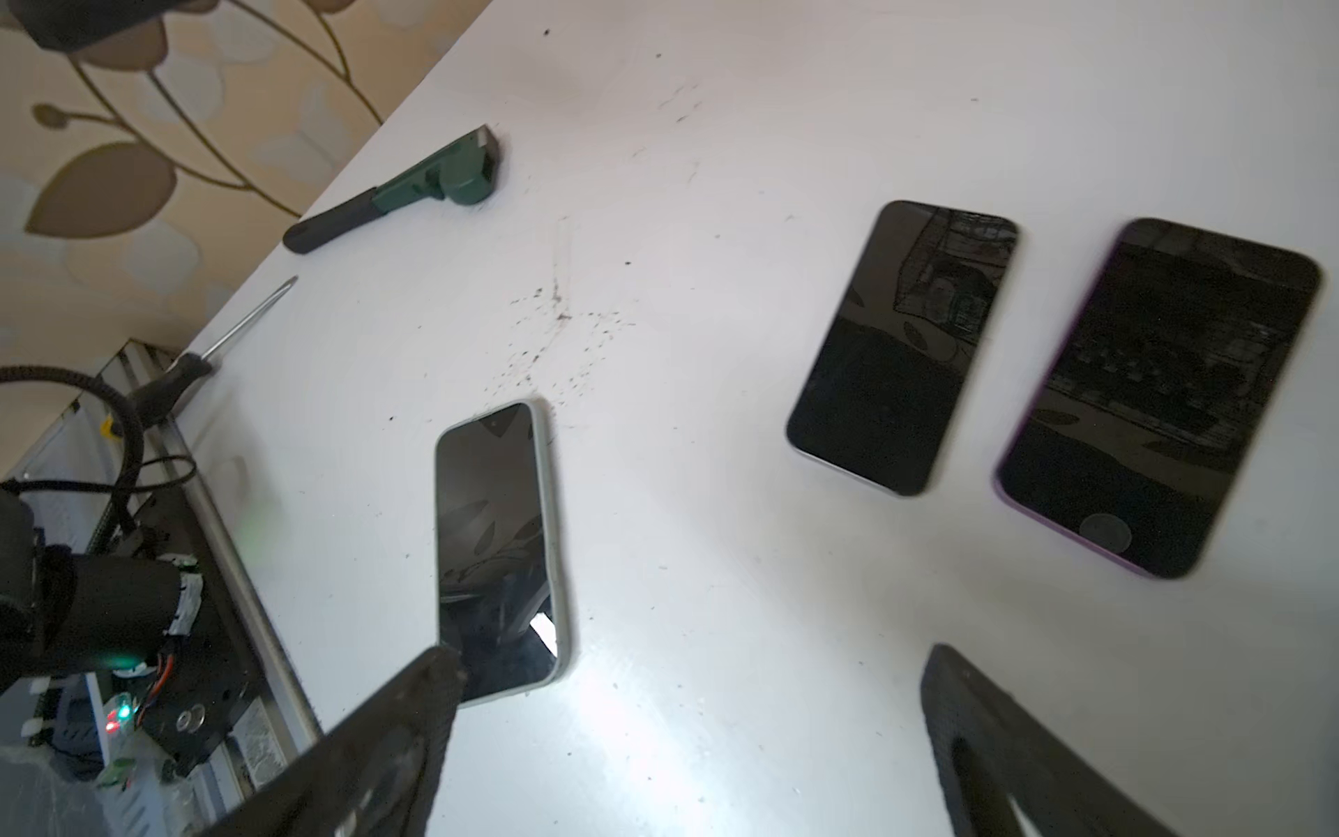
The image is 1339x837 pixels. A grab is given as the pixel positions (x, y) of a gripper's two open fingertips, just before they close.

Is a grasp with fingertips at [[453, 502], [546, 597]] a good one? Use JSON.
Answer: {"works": false, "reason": "too_narrow"}

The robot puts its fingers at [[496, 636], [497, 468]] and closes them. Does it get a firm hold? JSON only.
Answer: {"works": false, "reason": "too_narrow"}

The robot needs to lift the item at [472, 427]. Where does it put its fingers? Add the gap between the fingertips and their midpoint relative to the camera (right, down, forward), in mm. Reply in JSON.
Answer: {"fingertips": [[431, 546], [561, 498]], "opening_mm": 89, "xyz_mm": [-113, 64, 277]}

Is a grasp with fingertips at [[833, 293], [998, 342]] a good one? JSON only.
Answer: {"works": true}

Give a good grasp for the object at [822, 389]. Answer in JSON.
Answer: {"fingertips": [[817, 312], [997, 368]]}

